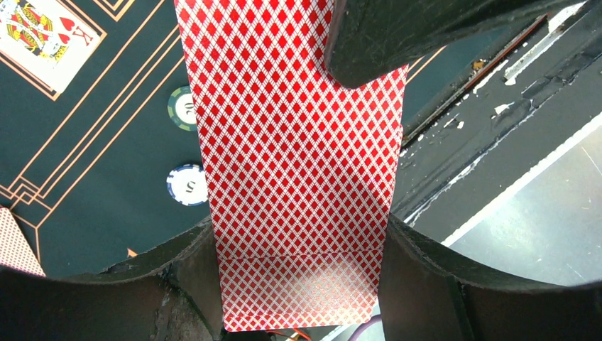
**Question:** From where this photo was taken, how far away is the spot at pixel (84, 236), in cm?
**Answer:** 31.2 centimetres.

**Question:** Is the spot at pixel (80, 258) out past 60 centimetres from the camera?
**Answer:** No.

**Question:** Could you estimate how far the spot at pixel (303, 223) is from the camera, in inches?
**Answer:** 4.2 inches.

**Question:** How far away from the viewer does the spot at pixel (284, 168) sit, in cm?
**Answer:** 9.8 centimetres.

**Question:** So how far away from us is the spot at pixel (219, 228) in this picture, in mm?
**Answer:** 106 millimetres.

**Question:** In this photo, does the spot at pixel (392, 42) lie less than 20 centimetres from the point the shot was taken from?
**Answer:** Yes.

